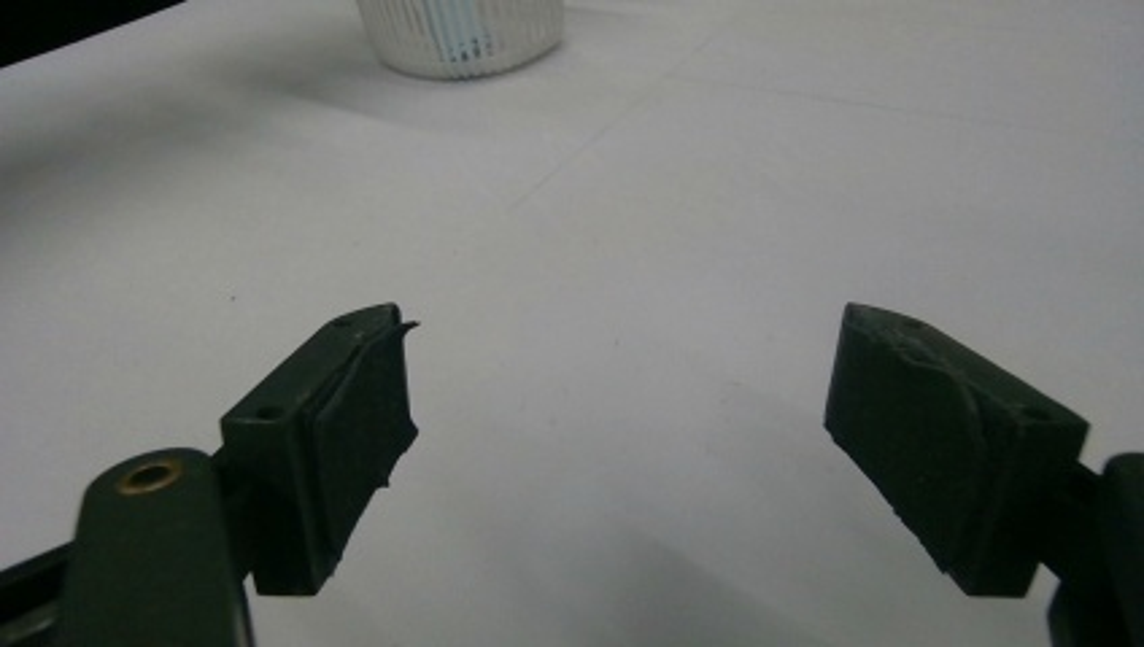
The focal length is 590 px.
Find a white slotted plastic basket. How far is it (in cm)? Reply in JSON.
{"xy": [438, 39], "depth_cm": 31.0}
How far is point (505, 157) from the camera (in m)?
0.265
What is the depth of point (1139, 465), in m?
0.065
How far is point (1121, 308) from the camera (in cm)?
16.4
